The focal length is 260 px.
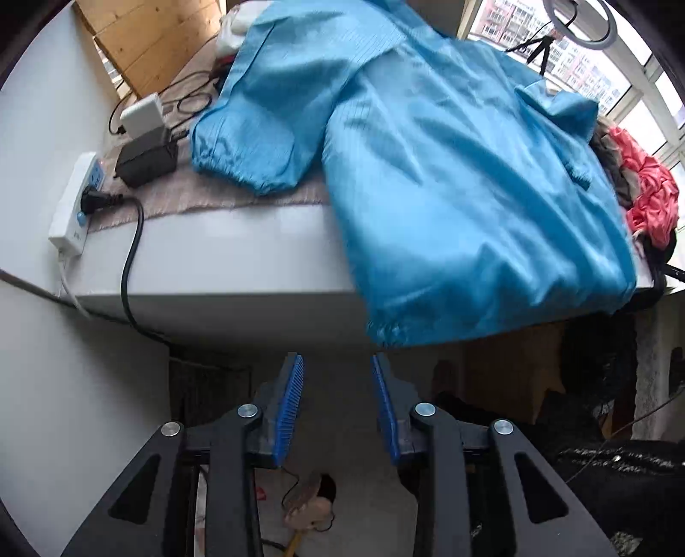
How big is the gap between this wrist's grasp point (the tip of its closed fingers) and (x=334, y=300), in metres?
0.076

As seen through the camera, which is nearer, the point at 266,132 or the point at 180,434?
the point at 180,434

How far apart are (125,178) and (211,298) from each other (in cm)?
16.1

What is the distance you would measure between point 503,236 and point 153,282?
313 millimetres

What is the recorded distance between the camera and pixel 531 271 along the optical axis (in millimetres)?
208

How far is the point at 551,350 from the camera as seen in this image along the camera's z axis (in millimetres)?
655

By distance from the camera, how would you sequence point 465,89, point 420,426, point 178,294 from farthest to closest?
point 465,89
point 178,294
point 420,426

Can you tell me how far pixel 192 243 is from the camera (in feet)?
0.628

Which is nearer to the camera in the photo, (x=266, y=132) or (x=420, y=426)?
(x=420, y=426)

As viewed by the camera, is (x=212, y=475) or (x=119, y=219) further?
(x=119, y=219)

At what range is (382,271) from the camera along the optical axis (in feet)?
0.537

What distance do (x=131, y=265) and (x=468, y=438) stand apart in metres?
0.263

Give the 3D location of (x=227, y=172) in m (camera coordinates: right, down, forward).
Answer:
(-0.094, -0.100, 0.193)

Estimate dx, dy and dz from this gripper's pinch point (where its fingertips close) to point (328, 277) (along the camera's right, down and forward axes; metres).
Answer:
(-0.007, -0.044, 0.062)

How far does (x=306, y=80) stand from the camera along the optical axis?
0.193 meters

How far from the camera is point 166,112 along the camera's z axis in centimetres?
23.2

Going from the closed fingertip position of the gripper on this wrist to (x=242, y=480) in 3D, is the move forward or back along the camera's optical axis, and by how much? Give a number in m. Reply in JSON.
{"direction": "back", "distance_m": 0.082}

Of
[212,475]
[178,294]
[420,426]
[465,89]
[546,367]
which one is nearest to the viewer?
[212,475]

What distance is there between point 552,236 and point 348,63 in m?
0.274

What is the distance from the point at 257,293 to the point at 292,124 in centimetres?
16.0

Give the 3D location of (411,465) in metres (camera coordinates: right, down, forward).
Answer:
(0.022, 0.052, 0.064)

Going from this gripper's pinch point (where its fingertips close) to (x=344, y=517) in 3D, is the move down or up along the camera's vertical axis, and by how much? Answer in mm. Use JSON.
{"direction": "down", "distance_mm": 914}

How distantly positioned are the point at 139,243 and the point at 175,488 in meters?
0.221

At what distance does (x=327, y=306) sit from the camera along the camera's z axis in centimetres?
21.2

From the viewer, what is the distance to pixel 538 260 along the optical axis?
211mm

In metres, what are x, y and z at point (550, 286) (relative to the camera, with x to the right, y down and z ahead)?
(0.213, -0.003, 0.202)

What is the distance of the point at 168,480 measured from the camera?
4.3 cm
